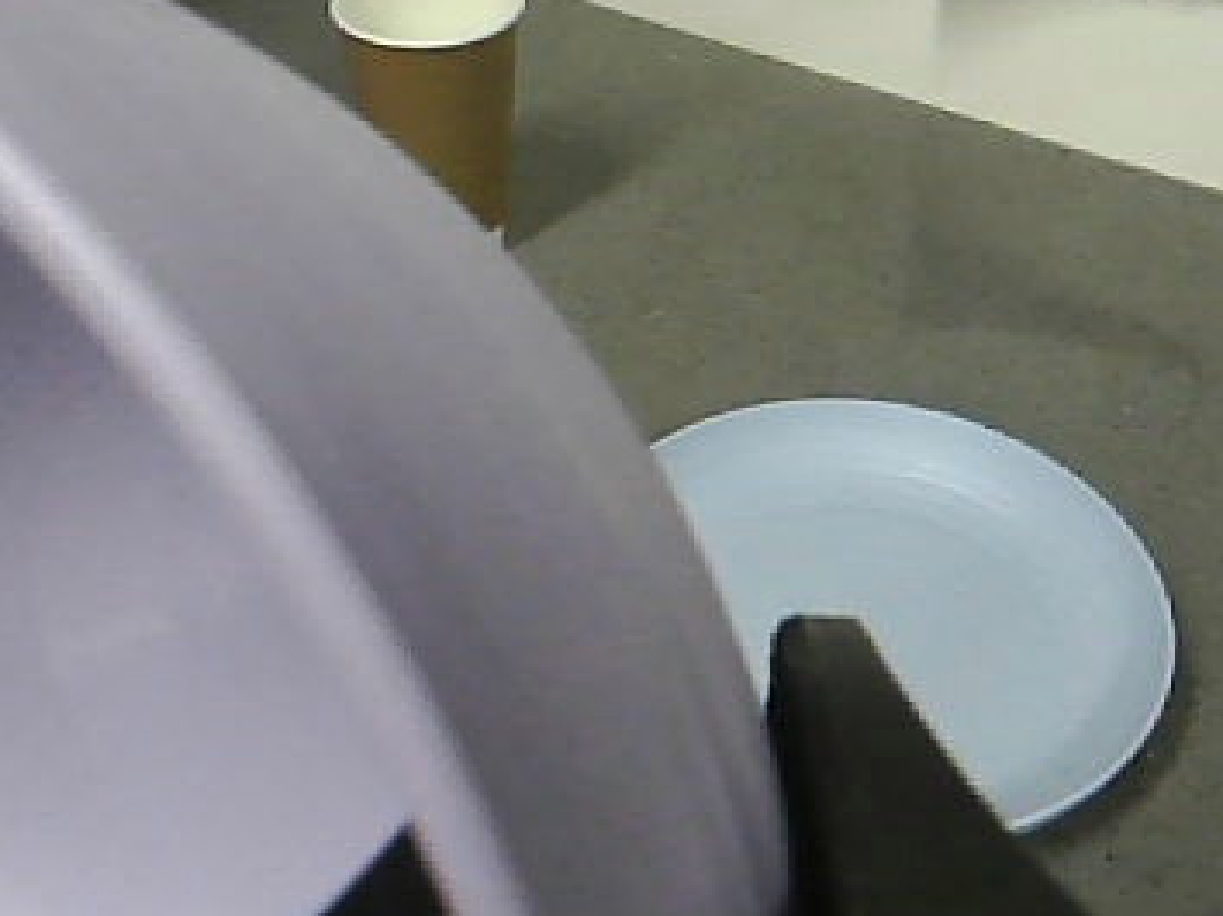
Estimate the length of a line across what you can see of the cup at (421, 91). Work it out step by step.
True size ~ 7.1 cm
Opposite edges: (354, 86), (512, 99)
Apparent size = sqrt((512 - 354)**2 + (99 - 86)**2) = 159 px
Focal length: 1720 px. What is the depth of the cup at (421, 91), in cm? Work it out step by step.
Depth = focal length * true size / apparent size = 1720 * 7.1 / 159 = 76.8 cm
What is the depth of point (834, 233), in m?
0.87
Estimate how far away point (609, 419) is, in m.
0.10
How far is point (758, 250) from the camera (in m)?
0.85
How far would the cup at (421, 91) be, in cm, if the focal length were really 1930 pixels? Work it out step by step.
Depth = focal length * true size / apparent size = 1930 * 7.1 / 159 = 86.2 cm
